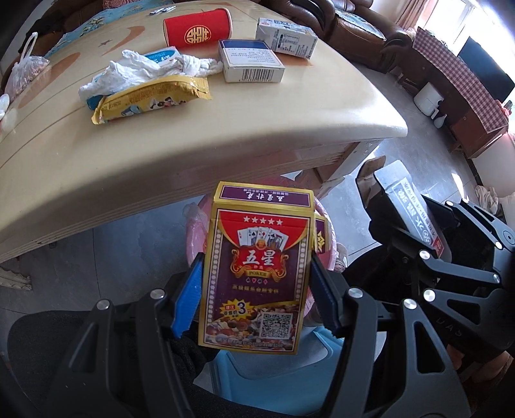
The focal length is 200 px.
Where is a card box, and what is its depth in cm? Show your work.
Location: (257, 273)
Edges: (204, 263), (309, 275)
Size in the image = √((309 - 204)² + (275 - 263)²) = 106 px
Physical size ≈ 5.8 cm
Distance = focal length · physical size / size in the image = 200 · 5.8 / 106 = 10.9 cm
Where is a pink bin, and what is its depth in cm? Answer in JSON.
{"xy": [196, 234], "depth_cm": 31.7}
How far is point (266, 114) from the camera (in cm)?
16.4
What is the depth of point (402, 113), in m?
1.128
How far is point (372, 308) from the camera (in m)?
0.062
